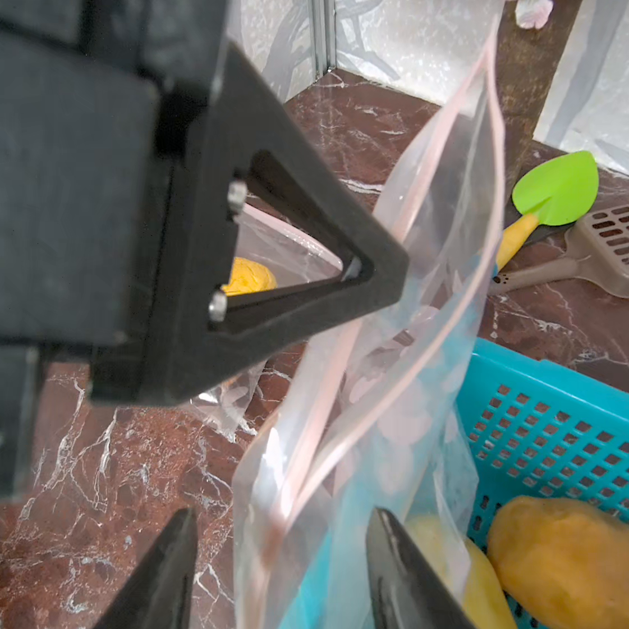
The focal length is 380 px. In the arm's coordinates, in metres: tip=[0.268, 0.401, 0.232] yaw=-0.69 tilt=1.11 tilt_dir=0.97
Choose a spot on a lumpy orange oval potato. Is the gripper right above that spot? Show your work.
Lumpy orange oval potato: pixel (585, 573)
Going straight down, the gripper lands at: (333, 578)
Error right in the picture ≈ 0.138 m
Error up in the picture ≈ 0.000 m
Picture right, in the arm's axes = (cos(yaw), sin(yaw)) = (cos(-0.69), sin(-0.69)) = (0.771, -0.637)
Picture up, in the arm's axes = (-sin(yaw), cos(yaw)) = (0.637, 0.771)
Move = error right × picture right + error up × picture up = 0.138 × (0.771, -0.637) + 0.000 × (0.637, 0.771) = (0.106, -0.088) m
Target = tip + move = (0.268, 0.401) + (0.106, -0.088) = (0.374, 0.313) m
Distance to move = √(0.106² + (-0.088)²) = 0.138 m
Lined up (within 0.02 m)? 0.138 ≥ 0.02, so no
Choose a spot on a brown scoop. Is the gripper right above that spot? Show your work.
Brown scoop: pixel (626, 253)
Going straight down, the gripper lands at: (333, 578)
Error right in the picture ≈ 0.288 m
Error up in the picture ≈ 0.232 m
Picture right, in the arm's axes = (cos(yaw), sin(yaw)) = (cos(-0.69), sin(-0.69)) = (0.771, -0.637)
Picture up, in the arm's axes = (-sin(yaw), cos(yaw)) = (0.637, 0.771)
Move = error right × picture right + error up × picture up = 0.288 × (0.771, -0.637) + 0.232 × (0.637, 0.771) = (0.370, -0.005) m
Target = tip + move = (0.268, 0.401) + (0.370, -0.005) = (0.638, 0.396) m
Distance to move = √(0.370² + (-0.005)²) = 0.370 m
Lined up (within 0.02 m)? 0.370 ≥ 0.02, so no
